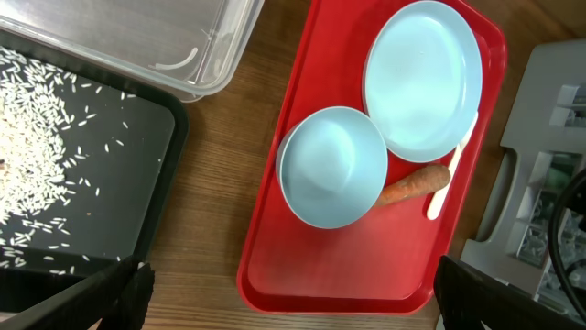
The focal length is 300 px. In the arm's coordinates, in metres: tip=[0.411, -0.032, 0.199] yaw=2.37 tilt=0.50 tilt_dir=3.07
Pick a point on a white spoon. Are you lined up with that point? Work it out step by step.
White spoon: at (436, 204)
Going straight down, the gripper lands at: (209, 171)
Offset right in the image ≈ 0.298 m
Offset up in the image ≈ -0.062 m
Image right, in the arm's axes = (cos(yaw), sin(yaw)) = (cos(2.37), sin(2.37)) = (-0.717, 0.697)
Image up, in the arm's axes = (-sin(yaw), cos(yaw)) = (-0.697, -0.717)
Move = offset right × image right + offset up × image up = 0.298 × (-0.717, 0.697) + (-0.062) × (-0.697, -0.717) = (-0.170, 0.252) m
New position = tip + move = (0.411, -0.032) + (-0.170, 0.252) = (0.241, 0.220) m
Distance to move = √((-0.170)² + 0.252²) = 0.304 m
Lined up (within 0.02 m)? 0.304 ≥ 0.02, so no
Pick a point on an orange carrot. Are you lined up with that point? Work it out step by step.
Orange carrot: at (430, 178)
Going straight down, the gripper lands at: (209, 171)
Offset right in the image ≈ 0.258 m
Offset up in the image ≈ -0.018 m
Image right, in the arm's axes = (cos(yaw), sin(yaw)) = (cos(2.37), sin(2.37)) = (-0.717, 0.697)
Image up, in the arm's axes = (-sin(yaw), cos(yaw)) = (-0.697, -0.717)
Move = offset right × image right + offset up × image up = 0.258 × (-0.717, 0.697) + (-0.018) × (-0.697, -0.717) = (-0.172, 0.193) m
New position = tip + move = (0.411, -0.032) + (-0.172, 0.193) = (0.239, 0.161) m
Distance to move = √((-0.172)² + 0.193²) = 0.259 m
Lined up (within 0.02 m)? 0.259 ≥ 0.02, so no
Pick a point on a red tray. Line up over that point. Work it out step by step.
Red tray: at (357, 269)
Going straight down, the gripper lands at: (209, 171)
Offset right in the image ≈ 0.179 m
Offset up in the image ≈ -0.137 m
Image right, in the arm's axes = (cos(yaw), sin(yaw)) = (cos(2.37), sin(2.37)) = (-0.717, 0.697)
Image up, in the arm's axes = (-sin(yaw), cos(yaw)) = (-0.697, -0.717)
Move = offset right × image right + offset up × image up = 0.179 × (-0.717, 0.697) + (-0.137) × (-0.697, -0.717) = (-0.033, 0.223) m
New position = tip + move = (0.411, -0.032) + (-0.033, 0.223) = (0.378, 0.191) m
Distance to move = √((-0.033)² + 0.223²) = 0.225 m
Already lined up (within 0.02 m)? 0.225 ≥ 0.02, so no
